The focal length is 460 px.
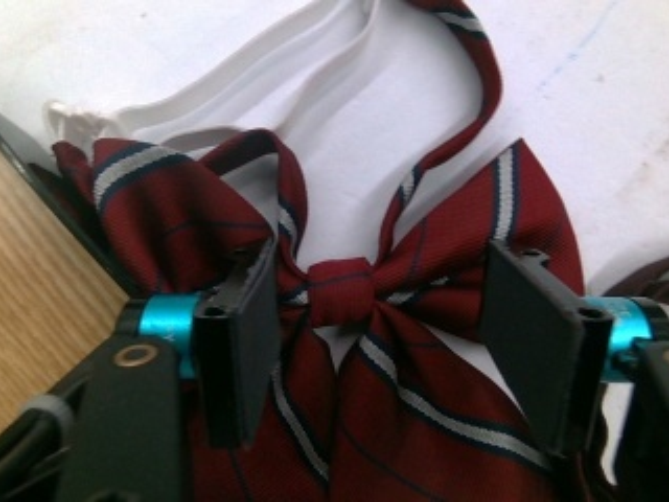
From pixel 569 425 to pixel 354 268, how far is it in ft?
0.185

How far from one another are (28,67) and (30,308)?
0.235ft

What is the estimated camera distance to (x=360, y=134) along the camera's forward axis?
13.2 centimetres

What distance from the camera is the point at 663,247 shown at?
13.0 centimetres

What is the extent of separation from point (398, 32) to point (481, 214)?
0.219ft

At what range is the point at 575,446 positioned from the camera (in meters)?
0.071

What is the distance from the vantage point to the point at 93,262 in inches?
4.46

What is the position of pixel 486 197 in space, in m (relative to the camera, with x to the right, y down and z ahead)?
(0.038, -0.013, 0.114)

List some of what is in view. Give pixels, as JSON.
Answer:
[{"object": "striped bow tie", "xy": [396, 314]}]

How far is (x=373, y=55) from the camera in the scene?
0.136 m

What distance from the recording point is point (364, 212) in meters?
0.128

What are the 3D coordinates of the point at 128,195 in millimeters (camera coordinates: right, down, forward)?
(-41, -11, 91)

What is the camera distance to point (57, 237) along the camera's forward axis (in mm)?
114

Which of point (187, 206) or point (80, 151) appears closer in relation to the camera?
point (187, 206)

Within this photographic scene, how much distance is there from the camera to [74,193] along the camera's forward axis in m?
0.110

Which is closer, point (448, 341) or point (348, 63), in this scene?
point (448, 341)

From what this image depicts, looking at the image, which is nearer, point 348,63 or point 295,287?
point 295,287

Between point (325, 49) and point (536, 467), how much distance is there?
0.418 ft
